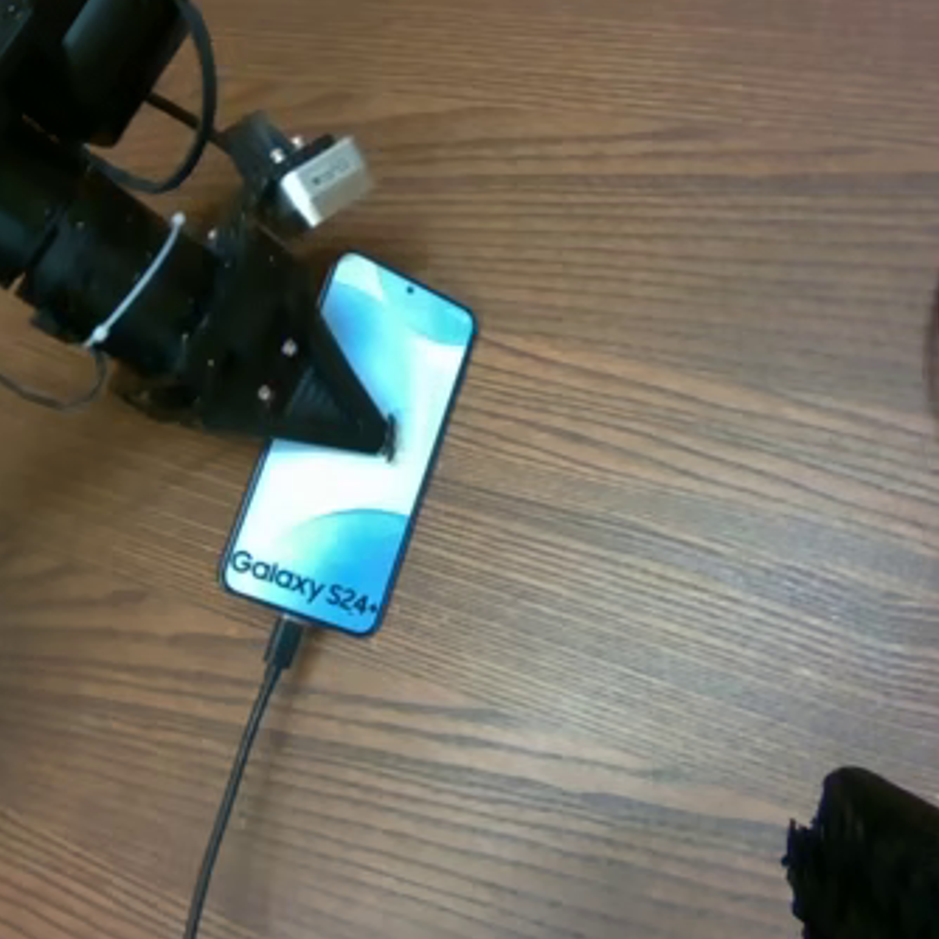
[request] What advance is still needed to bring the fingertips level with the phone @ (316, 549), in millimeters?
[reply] 286 millimeters
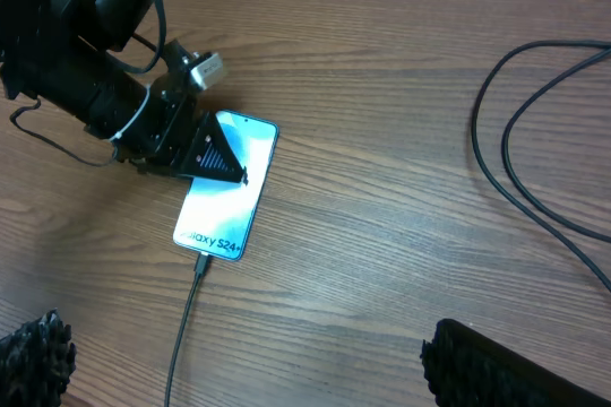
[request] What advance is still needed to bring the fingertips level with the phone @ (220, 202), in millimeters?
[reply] 299 millimeters
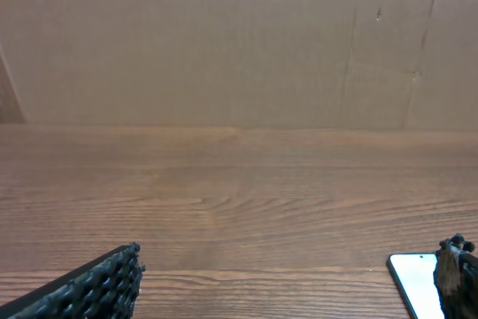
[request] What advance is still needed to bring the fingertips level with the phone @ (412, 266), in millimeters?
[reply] 151 millimeters
